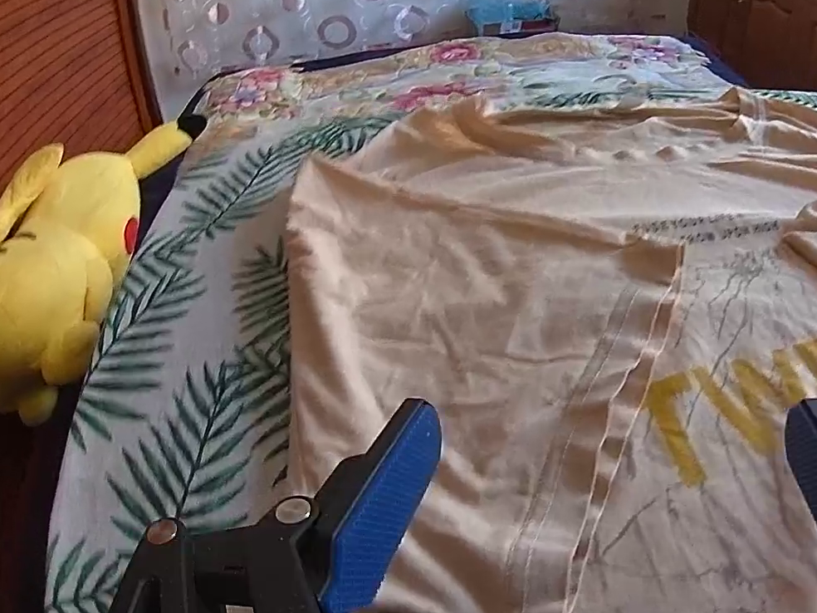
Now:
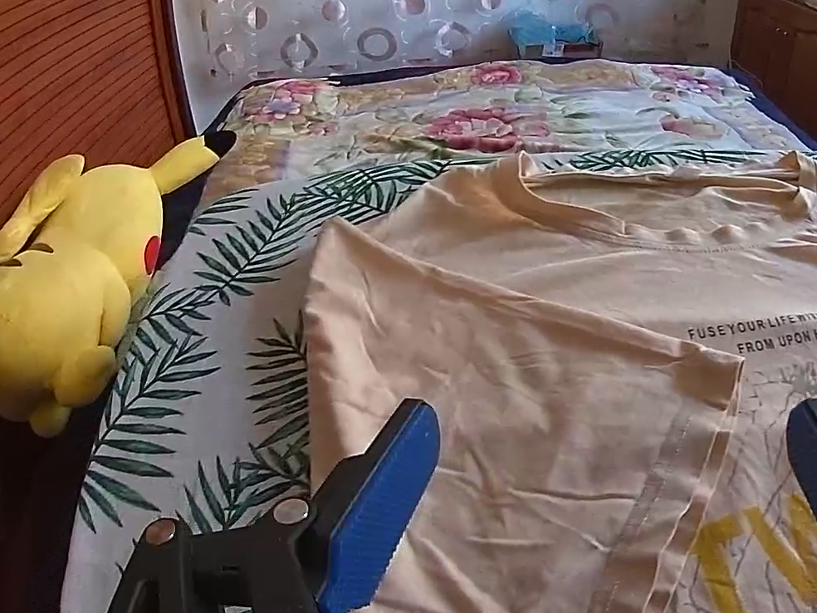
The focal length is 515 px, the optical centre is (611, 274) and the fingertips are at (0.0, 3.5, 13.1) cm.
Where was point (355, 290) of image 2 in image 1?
[331, 210]
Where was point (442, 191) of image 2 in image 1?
[408, 128]
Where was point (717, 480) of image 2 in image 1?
[664, 343]
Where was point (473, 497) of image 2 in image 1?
[439, 365]
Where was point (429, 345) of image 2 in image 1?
[399, 246]
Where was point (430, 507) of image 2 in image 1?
[400, 377]
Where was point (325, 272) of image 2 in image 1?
[305, 194]
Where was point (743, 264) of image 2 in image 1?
[686, 176]
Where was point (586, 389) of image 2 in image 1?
[541, 271]
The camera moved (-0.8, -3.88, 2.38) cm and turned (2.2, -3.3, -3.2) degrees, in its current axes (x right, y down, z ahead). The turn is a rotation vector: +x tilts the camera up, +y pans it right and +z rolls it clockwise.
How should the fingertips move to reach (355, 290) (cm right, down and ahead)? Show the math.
In image 1: (331, 210)
Lens distortion: too large to triangulate
Depth by eye ≈ 21.9 cm
Right of the camera ≈ -11.9 cm
Down from the camera ≈ 0.8 cm
From the fingertips = (right, down, depth) − fingertips = (-11.9, 0.8, 21.9) − (0.0, 3.5, 13.1) = (-11.9, -2.7, 8.8) cm
Between the fingers? no
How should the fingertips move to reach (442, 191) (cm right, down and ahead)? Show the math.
In image 1: (408, 128)
Lens distortion: too large to triangulate
Depth by eye ≈ 28.4 cm
Right of the camera ≈ -9.7 cm
Down from the camera ≈ -4.8 cm
From the fingertips = (right, down, depth) − fingertips = (-9.7, -4.8, 28.4) − (0.0, 3.5, 13.1) = (-9.7, -8.3, 15.3) cm
Between the fingers? no
